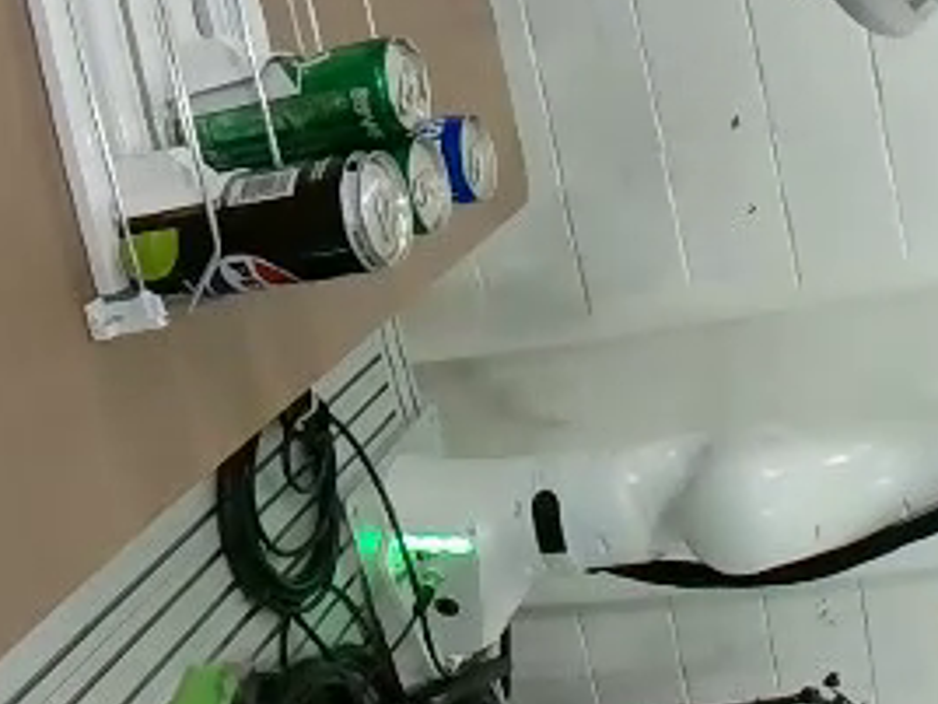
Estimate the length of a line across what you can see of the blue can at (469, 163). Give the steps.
Actual size ≈ 5.3 cm
Edge pixels: (443, 117), (489, 196)
Size in the image = √((489 - 443)² + (196 - 117)²) = 91 px
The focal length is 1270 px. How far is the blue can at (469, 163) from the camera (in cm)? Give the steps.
Depth = focal length · actual size / size in the image = 1270 · 5.3 / 91 = 74.0 cm
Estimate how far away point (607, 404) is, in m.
2.36
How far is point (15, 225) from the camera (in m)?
0.52
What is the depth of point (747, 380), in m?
2.29
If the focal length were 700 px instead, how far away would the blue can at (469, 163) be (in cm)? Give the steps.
Depth = focal length · actual size / size in the image = 700 · 5.3 / 91 = 40.8 cm
